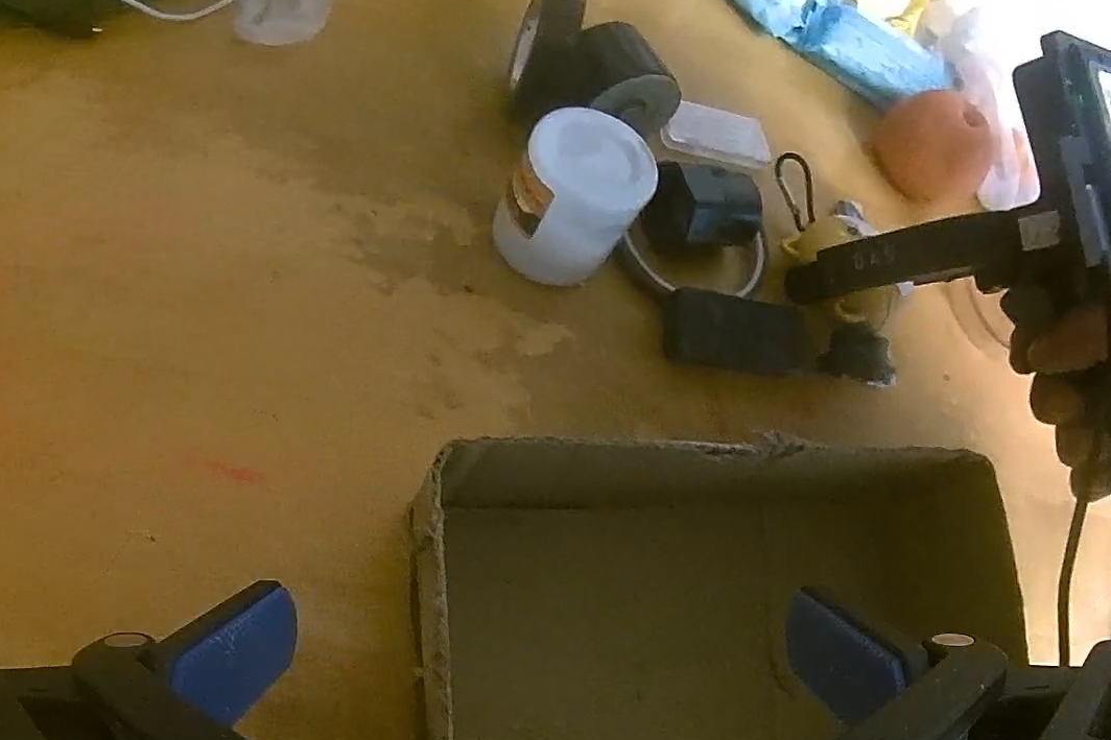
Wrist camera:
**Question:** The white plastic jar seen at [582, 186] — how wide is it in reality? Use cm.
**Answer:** 5.0cm.

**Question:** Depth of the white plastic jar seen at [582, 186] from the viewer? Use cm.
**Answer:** 29.2cm.

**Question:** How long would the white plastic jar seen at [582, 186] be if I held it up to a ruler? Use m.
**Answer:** 0.078m.

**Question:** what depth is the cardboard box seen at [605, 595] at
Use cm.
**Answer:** 29.3cm.

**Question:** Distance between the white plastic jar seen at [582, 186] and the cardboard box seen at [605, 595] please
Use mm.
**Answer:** 158mm.

